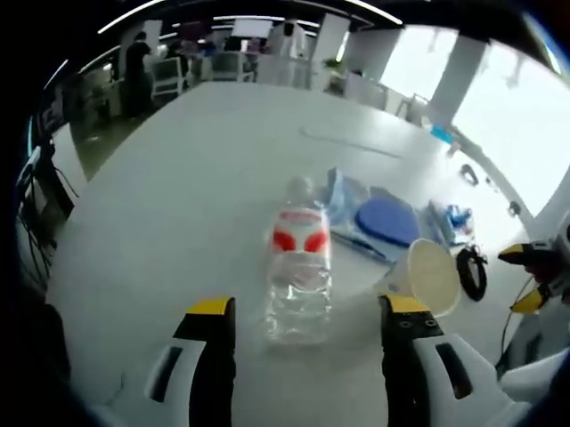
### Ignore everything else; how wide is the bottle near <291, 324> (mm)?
47 mm

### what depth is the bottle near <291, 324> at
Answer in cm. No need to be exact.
15 cm

